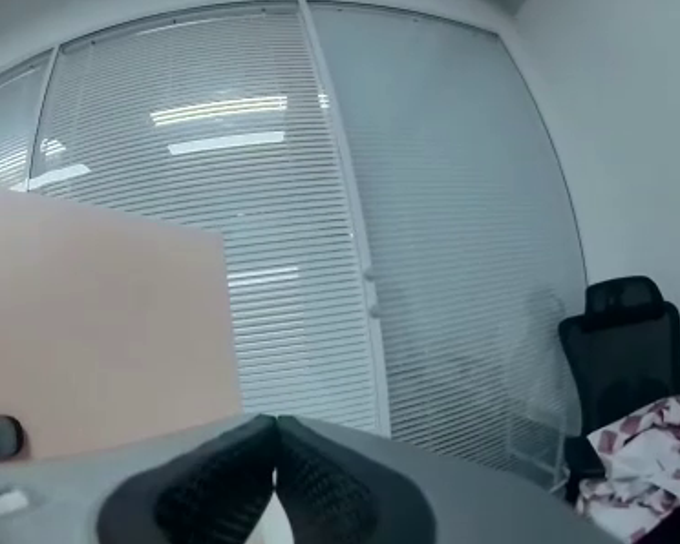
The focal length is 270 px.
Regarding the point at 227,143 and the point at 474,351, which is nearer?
the point at 227,143

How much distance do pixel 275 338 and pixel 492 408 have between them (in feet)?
2.67

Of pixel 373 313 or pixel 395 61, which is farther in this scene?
pixel 395 61

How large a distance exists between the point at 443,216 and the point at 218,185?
0.73 meters

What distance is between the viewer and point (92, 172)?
63.4 cm

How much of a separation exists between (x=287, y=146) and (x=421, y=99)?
1.919ft

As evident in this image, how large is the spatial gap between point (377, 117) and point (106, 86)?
1.00m

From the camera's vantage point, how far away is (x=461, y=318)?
90.2cm

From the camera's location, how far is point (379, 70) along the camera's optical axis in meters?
0.97

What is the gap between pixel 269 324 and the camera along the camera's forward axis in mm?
729

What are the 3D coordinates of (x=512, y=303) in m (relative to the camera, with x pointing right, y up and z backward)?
(0.634, -0.111, -0.970)

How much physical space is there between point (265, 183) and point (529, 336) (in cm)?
108.1

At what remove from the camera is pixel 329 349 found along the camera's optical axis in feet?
2.50

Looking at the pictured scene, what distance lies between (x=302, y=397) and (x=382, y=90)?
3.563ft

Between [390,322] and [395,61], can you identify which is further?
[395,61]

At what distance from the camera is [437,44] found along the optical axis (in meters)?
1.09

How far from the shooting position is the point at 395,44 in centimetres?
101.8

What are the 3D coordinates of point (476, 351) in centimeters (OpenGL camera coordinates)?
(46.7, -26.1, -90.6)

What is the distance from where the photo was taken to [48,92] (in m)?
0.60

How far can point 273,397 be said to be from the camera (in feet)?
2.31

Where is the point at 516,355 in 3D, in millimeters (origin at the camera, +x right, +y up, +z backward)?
(659, -295, -955)
